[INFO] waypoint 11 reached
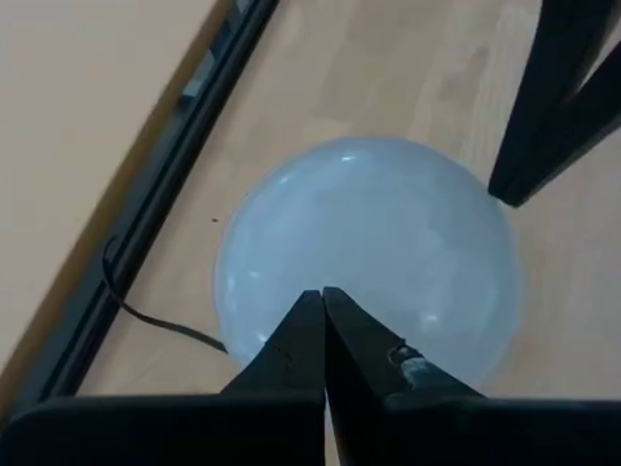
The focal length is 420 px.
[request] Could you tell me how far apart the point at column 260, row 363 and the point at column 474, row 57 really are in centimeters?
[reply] 39.1 cm
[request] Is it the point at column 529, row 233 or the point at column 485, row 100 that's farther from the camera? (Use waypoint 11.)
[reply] The point at column 485, row 100
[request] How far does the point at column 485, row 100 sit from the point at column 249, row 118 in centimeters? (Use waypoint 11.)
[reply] 20.9 cm
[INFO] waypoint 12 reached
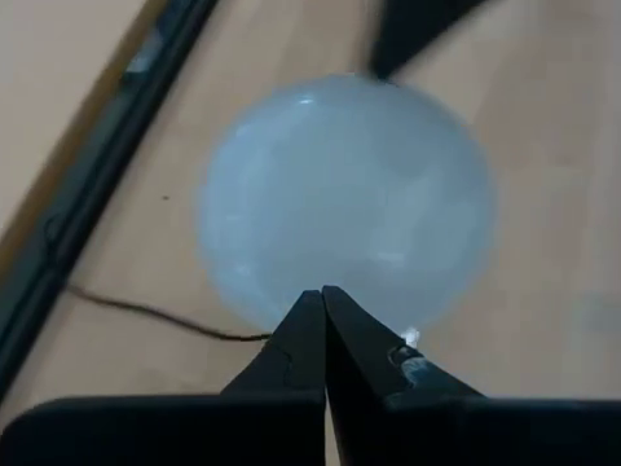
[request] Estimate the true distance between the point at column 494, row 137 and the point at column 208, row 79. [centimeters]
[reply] 24.9 cm
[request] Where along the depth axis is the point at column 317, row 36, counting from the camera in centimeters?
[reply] 38.7 cm
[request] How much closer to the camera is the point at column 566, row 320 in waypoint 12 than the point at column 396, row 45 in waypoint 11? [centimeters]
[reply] 11.1 cm
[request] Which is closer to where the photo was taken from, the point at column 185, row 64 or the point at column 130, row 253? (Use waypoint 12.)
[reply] The point at column 130, row 253
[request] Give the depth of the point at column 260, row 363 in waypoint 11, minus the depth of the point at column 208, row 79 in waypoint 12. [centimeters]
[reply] -30.8 cm
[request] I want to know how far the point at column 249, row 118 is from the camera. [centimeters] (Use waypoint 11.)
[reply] 39.9 cm
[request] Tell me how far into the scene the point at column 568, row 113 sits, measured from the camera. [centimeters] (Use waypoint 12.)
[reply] 34.9 cm
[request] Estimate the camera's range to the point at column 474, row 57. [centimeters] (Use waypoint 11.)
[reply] 38.0 cm
